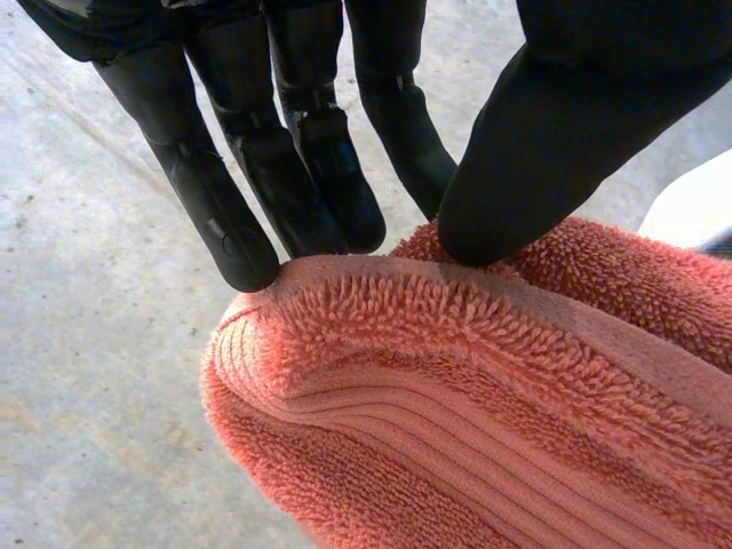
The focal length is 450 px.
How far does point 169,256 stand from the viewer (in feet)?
2.162

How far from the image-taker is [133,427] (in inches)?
23.24

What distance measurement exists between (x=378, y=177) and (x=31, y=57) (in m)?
0.573

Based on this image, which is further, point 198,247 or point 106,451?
point 198,247

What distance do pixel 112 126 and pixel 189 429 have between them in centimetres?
47.6

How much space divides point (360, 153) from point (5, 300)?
0.563m

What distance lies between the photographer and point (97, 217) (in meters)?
0.651

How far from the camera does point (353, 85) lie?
0.807m

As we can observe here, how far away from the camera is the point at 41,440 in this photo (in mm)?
564

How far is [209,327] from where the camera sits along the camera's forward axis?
643mm

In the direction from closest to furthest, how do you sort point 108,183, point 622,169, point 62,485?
1. point 62,485
2. point 108,183
3. point 622,169

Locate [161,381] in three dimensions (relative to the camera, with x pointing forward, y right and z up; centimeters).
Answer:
(61.2, -28.1, -14.1)

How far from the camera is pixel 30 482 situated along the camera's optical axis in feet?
1.807

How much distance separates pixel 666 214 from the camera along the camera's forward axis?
0.801 m

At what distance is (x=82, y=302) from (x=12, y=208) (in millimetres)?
171

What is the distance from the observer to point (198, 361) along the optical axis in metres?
0.630

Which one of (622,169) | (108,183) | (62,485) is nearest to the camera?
(62,485)

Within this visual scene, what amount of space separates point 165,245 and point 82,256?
4.35 inches

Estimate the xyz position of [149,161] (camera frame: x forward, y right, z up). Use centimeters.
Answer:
(69.0, -33.6, 18.0)

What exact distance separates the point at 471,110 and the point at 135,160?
1.952ft

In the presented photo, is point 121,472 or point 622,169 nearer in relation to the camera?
point 121,472

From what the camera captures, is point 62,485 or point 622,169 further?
point 622,169

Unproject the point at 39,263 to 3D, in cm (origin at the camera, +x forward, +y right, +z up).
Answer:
(61.8, -45.5, 2.0)
